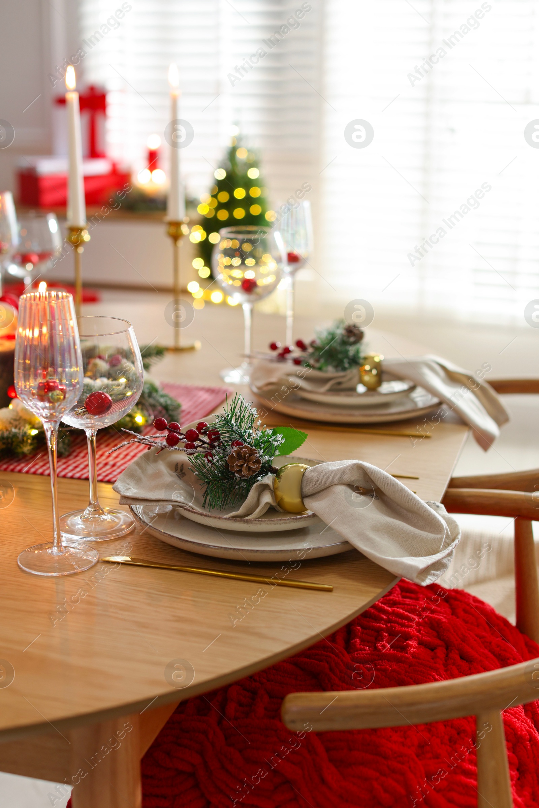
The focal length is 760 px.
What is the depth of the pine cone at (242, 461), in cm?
79.6
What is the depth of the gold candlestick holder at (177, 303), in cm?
160.7
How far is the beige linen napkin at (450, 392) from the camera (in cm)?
123.8
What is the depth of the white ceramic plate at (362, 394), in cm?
121.3
